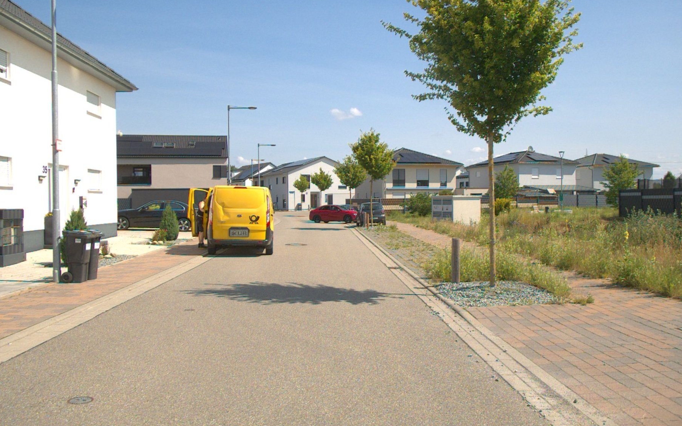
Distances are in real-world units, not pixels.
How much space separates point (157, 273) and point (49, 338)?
257 inches

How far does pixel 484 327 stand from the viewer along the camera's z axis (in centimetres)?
800

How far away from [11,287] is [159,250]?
833 cm

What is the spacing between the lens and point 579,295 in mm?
9622

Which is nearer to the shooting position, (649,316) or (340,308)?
(649,316)

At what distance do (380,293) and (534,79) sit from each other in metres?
4.30

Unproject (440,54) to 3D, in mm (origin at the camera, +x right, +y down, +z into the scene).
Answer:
(1633, -2499, 10097)

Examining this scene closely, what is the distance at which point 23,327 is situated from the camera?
24.4ft

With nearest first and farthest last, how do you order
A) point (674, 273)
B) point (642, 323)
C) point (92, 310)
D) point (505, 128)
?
point (642, 323) < point (92, 310) < point (674, 273) < point (505, 128)

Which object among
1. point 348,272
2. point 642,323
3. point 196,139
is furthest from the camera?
point 196,139

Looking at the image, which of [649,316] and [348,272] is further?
[348,272]

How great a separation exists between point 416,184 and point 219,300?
6773 cm

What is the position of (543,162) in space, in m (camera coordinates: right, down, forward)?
(26.03, -6.14, 78.88)

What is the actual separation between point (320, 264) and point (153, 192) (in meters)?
55.1

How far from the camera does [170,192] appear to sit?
67.6 meters

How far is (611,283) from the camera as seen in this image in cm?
1119

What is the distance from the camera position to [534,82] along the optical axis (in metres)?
9.65

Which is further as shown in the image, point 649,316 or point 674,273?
point 674,273

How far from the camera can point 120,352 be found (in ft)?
21.0

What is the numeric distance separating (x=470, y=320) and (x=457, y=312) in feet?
1.78

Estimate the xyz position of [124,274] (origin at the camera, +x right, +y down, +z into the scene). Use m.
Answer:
(-4.74, 1.27, 13.39)

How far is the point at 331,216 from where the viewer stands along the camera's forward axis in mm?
48659

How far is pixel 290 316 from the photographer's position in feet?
28.3
